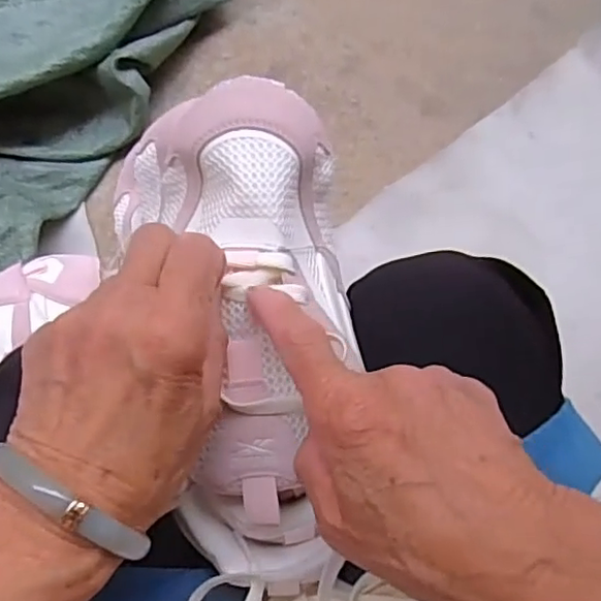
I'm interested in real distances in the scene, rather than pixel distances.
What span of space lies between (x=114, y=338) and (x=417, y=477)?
112mm

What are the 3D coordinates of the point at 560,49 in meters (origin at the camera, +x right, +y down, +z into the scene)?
(0.348, -0.337, 0.850)

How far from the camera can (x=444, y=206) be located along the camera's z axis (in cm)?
79.5

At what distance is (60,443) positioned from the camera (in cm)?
21.5

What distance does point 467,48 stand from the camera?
854mm

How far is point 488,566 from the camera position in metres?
0.199

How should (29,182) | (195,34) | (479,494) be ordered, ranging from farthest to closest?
1. (195,34)
2. (29,182)
3. (479,494)

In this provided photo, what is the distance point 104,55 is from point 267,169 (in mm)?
540

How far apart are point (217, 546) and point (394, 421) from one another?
0.438 feet

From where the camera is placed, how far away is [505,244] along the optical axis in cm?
78.4

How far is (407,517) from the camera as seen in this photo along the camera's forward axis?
0.209 m

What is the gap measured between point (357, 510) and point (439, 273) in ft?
0.551

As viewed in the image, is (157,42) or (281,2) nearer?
(157,42)

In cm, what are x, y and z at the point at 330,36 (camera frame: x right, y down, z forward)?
(4.1, -35.6, 85.7)

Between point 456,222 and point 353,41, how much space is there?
288 millimetres

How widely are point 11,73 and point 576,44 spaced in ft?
2.332

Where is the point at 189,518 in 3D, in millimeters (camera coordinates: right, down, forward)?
(-53, 105, 305)

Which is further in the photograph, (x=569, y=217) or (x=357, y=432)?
(x=569, y=217)

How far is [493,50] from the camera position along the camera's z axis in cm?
85.4

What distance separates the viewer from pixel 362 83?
33.05 inches

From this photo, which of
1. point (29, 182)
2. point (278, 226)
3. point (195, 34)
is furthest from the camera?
point (195, 34)

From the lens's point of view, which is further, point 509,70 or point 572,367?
point 509,70

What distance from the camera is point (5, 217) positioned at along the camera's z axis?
69.9 cm
